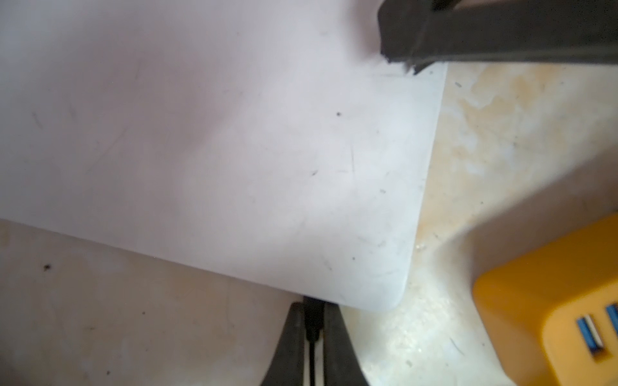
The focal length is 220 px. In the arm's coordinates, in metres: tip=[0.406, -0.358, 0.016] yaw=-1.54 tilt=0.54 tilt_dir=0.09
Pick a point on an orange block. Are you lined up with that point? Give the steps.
Orange block: pixel (551, 301)
Where the gripper would land: (311, 312)
Offset right in the picture: about 0.079 m
Offset up in the picture: about 0.015 m
Picture right, in the arm's axes = (cos(yaw), sin(yaw)) = (cos(-1.54), sin(-1.54)) = (0.031, -1.000)
Picture up, in the arm's axes = (-sin(yaw), cos(yaw)) = (1.000, 0.031)
Move = offset right * picture right + offset up * picture up = 0.079 * (0.031, -1.000) + 0.015 * (1.000, 0.031) = (0.017, -0.079) m
New position = tip + move = (0.406, -0.358) + (0.017, -0.079) = (0.423, -0.437) m
Distance to move = sqrt(0.017^2 + (-0.079)^2) = 0.081 m
Lined up (within 0.02 m)? 0.081 >= 0.02, so no
